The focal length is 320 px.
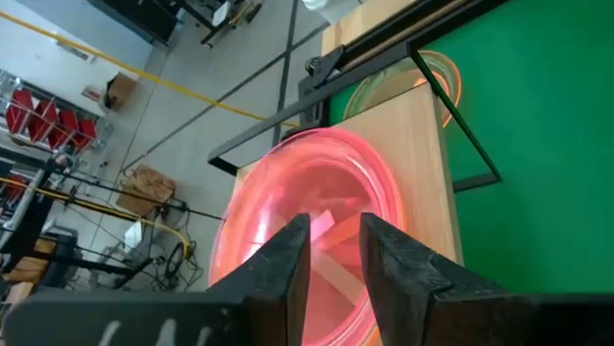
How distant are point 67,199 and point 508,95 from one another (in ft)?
9.722

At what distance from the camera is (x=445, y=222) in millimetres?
145

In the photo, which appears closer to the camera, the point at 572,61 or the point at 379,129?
the point at 379,129

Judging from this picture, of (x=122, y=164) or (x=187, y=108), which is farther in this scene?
(x=122, y=164)

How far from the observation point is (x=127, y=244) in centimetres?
282.3

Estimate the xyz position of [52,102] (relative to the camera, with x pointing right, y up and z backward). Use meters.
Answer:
(-3.988, 1.106, -4.943)

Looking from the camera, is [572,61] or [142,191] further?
[142,191]

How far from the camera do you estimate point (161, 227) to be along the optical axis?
2754 mm

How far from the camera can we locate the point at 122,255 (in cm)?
285.6

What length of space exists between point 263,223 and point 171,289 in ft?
7.764

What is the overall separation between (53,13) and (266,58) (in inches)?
157.88

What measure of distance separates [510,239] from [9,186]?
3071 mm

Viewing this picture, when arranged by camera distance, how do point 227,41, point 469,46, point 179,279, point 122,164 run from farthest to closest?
1. point 122,164
2. point 227,41
3. point 179,279
4. point 469,46

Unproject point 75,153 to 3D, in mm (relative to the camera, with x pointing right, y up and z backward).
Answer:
(-3654, 311, -4985)

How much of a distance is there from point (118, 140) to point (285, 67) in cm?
426.5

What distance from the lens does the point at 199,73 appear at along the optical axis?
3.720 meters

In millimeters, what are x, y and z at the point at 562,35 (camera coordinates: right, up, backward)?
(238, 128, -292)

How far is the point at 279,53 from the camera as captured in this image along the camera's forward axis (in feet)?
8.230

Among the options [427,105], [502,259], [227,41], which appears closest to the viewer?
[427,105]

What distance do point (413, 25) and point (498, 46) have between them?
0.114 metres

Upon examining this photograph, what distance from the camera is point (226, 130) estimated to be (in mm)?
2667

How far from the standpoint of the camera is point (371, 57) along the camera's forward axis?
45.2 cm

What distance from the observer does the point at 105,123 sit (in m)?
5.499
